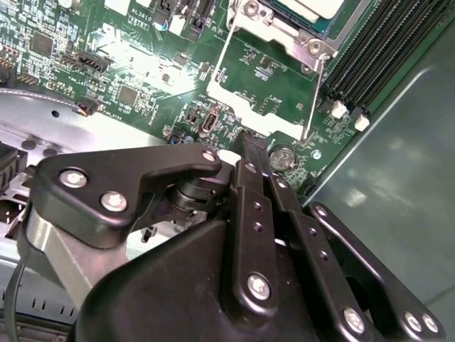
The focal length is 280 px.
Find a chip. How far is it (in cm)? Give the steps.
Position in the image: (41, 45)
Opposite edges: (38, 53), (45, 36)
Span in pixels = √((45 − 38)² + (53 − 36)²) = 18 px
True span ≈ 1.2 cm
Distance = focal length × true span ÷ span in pixels = 280 × 1.2 ÷ 18 = 18.7 cm
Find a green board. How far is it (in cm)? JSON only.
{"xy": [155, 80], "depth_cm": 19.1}
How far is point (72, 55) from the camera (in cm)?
18.2
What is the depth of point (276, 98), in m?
0.20
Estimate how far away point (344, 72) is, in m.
0.19
